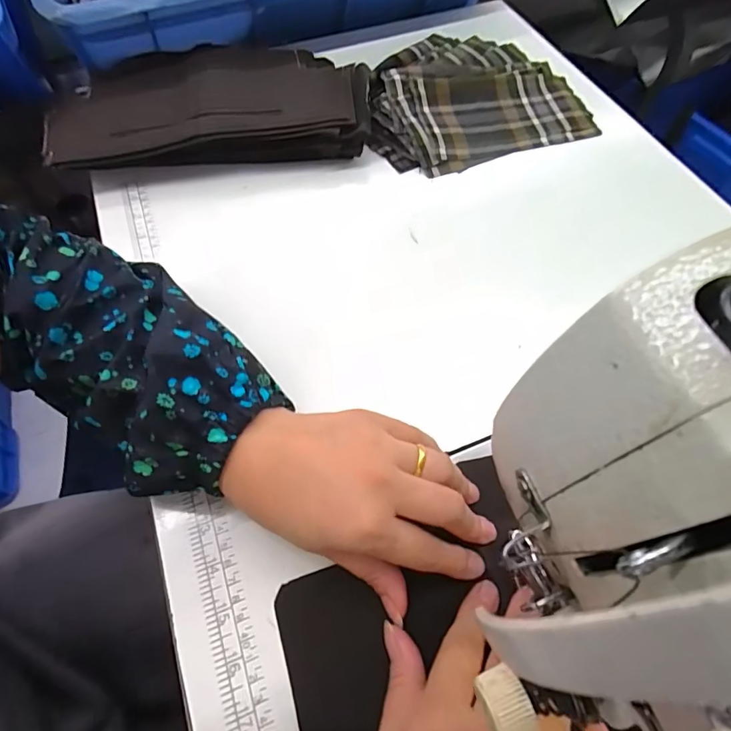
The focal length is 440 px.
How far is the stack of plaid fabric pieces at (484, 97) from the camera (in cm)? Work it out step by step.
Edge pixels: (367, 142), (571, 88)
Real size ≈ 22.2 cm
Apparent size = sqrt((571 - 367)^2 + (142 - 88)^2) = 211 px
Depth = focal length * real size / apparent size = 440 * 22.2 / 211 = 46.3 cm
